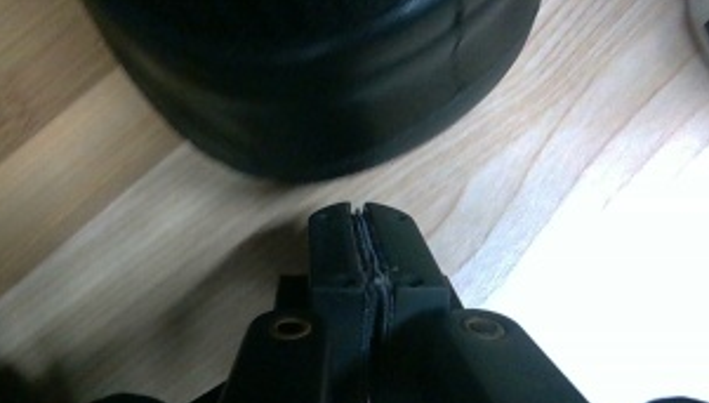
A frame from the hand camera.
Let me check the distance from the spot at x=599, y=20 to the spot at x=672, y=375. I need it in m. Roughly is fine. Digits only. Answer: 0.08
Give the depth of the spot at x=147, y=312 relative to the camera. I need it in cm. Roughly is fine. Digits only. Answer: 11
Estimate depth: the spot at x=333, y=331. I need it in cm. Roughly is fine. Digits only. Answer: 8
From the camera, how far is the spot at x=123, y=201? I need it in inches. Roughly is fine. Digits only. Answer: 5
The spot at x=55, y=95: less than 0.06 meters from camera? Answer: no
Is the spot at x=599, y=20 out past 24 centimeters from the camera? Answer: no
